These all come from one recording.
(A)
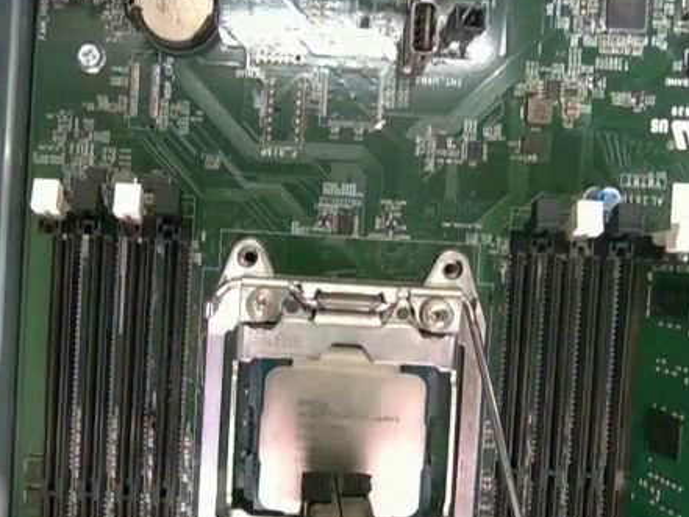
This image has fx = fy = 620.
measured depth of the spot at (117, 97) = 17 centimeters.
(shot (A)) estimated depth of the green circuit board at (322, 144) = 17 centimeters.
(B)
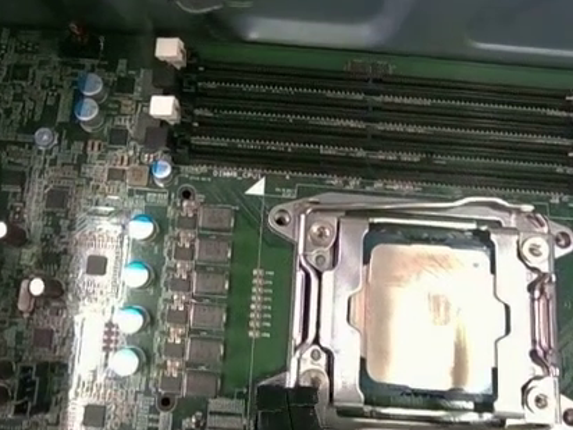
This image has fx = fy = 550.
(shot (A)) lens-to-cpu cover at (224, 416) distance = 17 centimeters.
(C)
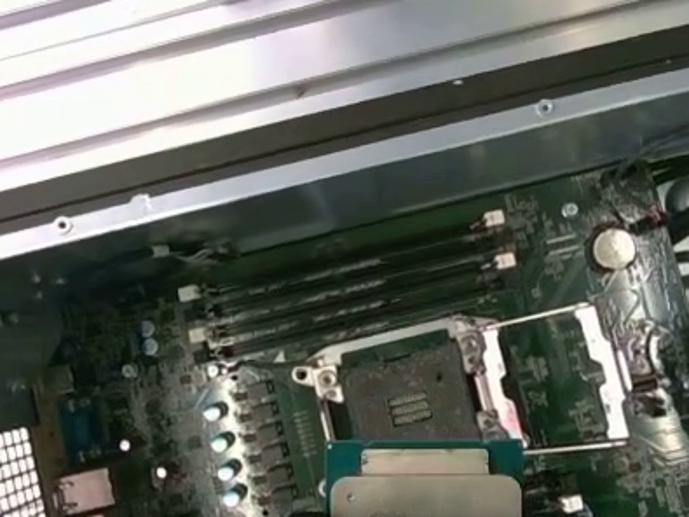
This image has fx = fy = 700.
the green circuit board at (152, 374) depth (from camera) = 34 centimeters.
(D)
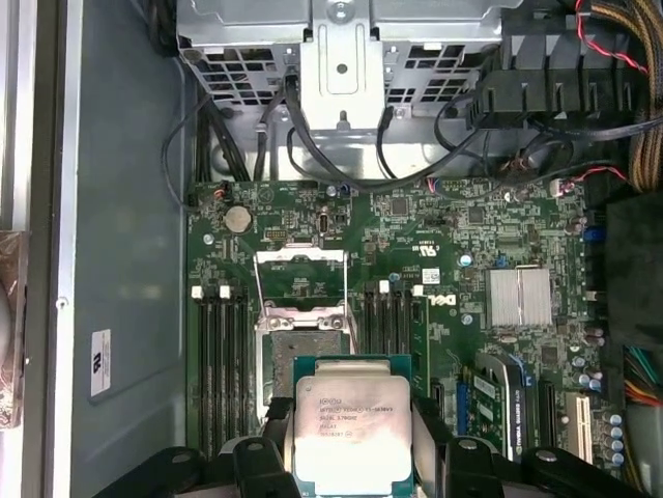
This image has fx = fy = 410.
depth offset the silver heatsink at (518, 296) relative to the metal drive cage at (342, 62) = 6 centimeters.
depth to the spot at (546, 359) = 30 centimeters.
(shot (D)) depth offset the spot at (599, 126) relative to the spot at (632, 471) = -4 centimeters.
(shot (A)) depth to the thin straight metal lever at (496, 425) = 17 centimeters.
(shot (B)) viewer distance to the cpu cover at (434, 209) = 19 centimeters.
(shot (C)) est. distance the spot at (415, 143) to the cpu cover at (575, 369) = 18 centimeters.
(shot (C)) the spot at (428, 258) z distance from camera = 33 centimeters.
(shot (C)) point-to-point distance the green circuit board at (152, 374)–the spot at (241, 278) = 6 centimeters.
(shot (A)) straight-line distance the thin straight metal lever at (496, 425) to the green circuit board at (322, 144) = 9 centimeters.
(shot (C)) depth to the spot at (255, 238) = 34 centimeters.
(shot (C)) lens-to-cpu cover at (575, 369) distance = 33 centimeters.
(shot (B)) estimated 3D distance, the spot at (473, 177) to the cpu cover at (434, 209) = 2 centimeters.
